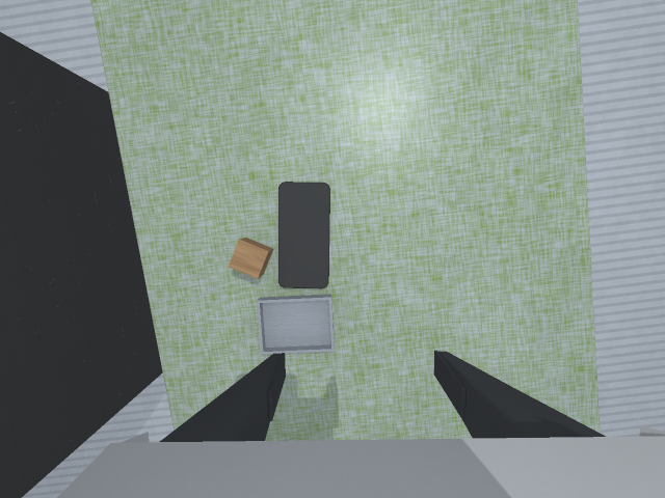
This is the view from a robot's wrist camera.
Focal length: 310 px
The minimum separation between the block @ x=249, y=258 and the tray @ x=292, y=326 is 3cm.
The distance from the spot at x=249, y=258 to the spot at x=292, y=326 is 11cm.
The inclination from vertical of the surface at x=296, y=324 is 90 deg.
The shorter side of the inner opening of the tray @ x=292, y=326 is 7cm.
